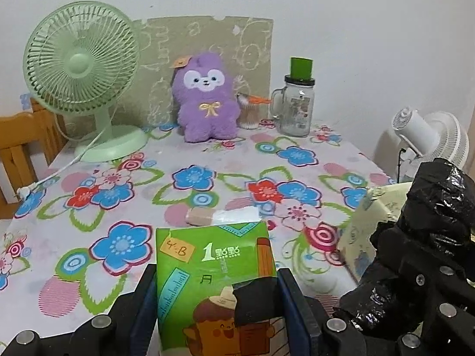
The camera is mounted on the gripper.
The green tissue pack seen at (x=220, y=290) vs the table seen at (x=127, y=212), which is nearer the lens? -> The closer one is the green tissue pack.
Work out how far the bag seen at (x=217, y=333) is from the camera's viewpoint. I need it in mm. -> It's about 90 millimeters away.
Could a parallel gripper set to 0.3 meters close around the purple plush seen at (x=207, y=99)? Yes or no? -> yes
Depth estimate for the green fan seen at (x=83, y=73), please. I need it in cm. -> Approximately 37.2 centimeters.
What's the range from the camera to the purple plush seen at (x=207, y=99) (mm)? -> Maybe 546 millimeters.
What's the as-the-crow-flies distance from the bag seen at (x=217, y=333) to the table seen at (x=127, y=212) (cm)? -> Somewhere around 31.9 centimeters.
